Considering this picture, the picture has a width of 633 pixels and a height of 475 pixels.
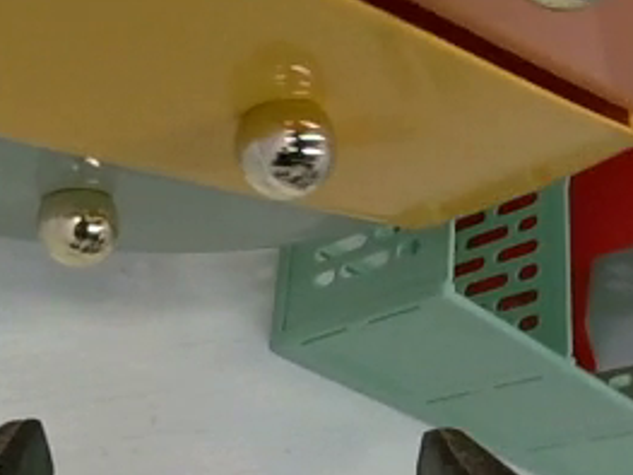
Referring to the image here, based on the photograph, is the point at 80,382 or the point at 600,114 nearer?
the point at 600,114

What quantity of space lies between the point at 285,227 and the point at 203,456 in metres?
0.100

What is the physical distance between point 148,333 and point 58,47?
0.568ft

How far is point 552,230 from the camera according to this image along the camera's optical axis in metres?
0.416

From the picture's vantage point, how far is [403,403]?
0.427 metres

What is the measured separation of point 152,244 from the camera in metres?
0.295

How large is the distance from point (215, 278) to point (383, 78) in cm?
18.2

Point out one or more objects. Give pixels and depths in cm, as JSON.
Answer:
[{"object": "yellow drawer", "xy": [63, 18], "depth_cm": 17.7}]

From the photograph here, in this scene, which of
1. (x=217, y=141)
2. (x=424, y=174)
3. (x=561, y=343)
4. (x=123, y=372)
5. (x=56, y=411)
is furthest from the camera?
(x=561, y=343)

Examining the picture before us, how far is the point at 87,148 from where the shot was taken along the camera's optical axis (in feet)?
0.715

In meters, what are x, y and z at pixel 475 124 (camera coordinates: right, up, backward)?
(0.038, 0.027, -0.236)

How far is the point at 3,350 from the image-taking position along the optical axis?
0.297 metres

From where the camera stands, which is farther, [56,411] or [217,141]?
[56,411]

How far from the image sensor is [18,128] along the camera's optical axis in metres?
0.208

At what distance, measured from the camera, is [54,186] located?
24.9 centimetres

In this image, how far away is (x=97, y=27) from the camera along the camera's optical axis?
18.1cm

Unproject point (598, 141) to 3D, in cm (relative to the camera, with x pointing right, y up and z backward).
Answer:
(7.3, 2.5, -25.5)

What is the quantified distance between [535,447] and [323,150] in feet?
0.988
